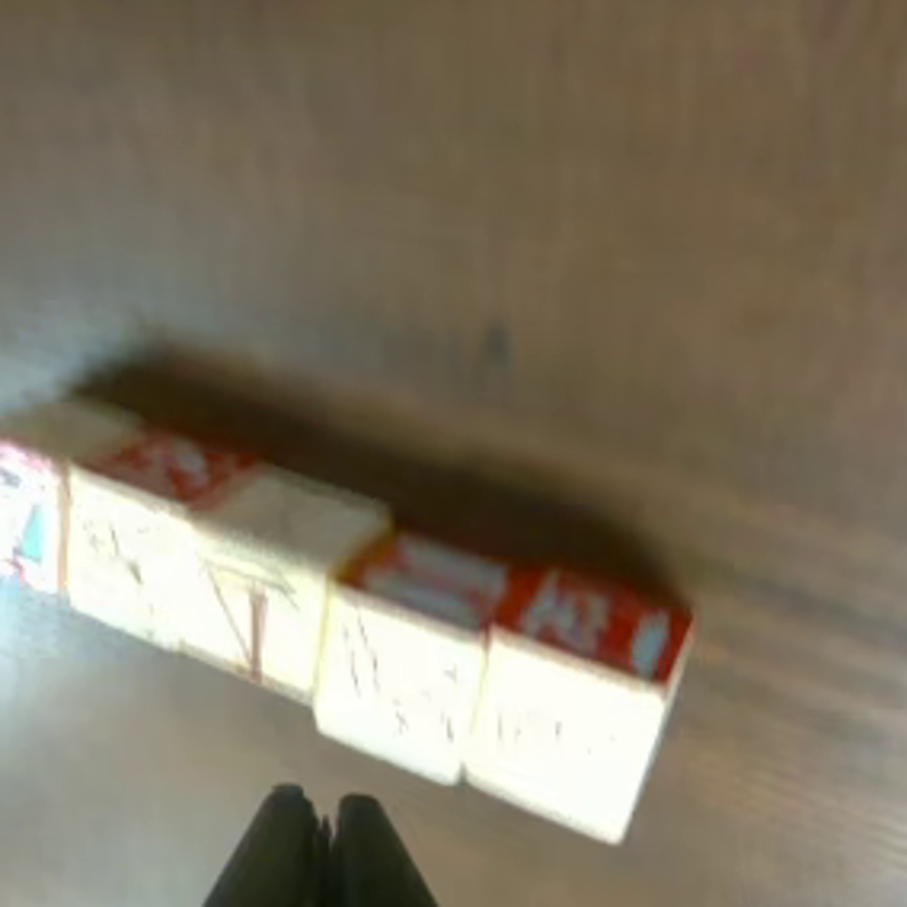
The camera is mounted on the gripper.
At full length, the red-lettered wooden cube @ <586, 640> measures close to 4.2 cm.
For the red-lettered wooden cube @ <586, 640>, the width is 2.9 cm.
